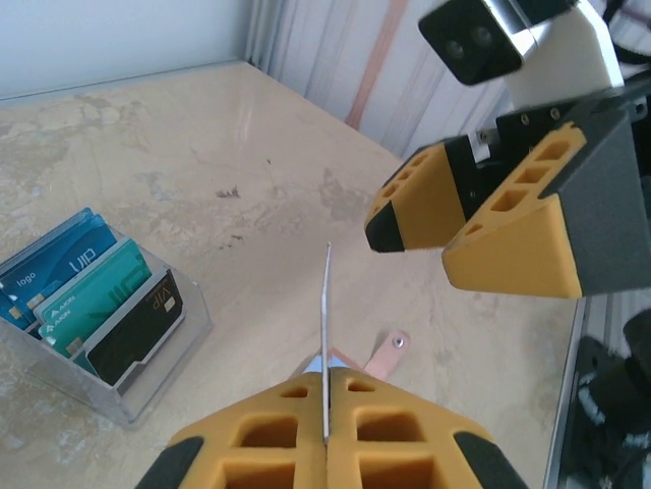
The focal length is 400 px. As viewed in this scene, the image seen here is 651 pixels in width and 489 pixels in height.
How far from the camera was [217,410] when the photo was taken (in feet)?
1.008

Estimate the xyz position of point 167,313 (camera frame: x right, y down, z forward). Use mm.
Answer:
(-125, 58, 321)

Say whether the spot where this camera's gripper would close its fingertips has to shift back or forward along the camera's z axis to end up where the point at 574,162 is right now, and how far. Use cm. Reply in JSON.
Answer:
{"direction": "forward", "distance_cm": 2.7}

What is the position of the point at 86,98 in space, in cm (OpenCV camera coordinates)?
(-32.3, -19.8, 54.1)

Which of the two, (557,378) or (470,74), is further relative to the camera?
(557,378)

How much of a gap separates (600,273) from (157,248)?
14.75 inches

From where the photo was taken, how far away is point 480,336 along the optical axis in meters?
0.446

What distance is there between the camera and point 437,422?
6.6 centimetres

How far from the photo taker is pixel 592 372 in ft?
1.478

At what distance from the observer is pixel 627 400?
37.1cm

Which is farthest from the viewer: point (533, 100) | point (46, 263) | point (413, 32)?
point (413, 32)

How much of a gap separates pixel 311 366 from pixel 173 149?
343 millimetres

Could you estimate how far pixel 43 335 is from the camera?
0.823 ft

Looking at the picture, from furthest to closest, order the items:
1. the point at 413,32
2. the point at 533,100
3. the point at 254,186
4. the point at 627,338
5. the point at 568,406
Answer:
the point at 413,32, the point at 254,186, the point at 568,406, the point at 627,338, the point at 533,100

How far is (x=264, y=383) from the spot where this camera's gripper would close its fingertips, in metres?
0.259

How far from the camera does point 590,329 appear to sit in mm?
513

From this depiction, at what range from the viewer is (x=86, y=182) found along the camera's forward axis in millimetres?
434

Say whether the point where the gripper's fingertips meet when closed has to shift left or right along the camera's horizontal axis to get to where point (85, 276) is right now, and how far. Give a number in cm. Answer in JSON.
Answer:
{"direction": "left", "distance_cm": 16.8}

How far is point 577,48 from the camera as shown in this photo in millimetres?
155

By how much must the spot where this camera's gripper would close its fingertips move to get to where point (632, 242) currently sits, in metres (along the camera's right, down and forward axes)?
(0.098, -0.034, 0.031)

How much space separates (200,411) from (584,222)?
0.287 m

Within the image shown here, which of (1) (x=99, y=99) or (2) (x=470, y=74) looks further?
(1) (x=99, y=99)

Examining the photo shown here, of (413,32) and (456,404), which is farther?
(413,32)

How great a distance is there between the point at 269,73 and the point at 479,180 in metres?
0.741

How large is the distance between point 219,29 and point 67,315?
71.8 cm

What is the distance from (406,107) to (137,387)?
62.1 cm

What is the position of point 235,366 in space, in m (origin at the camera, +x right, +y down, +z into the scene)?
(-0.073, 0.106, 0.337)
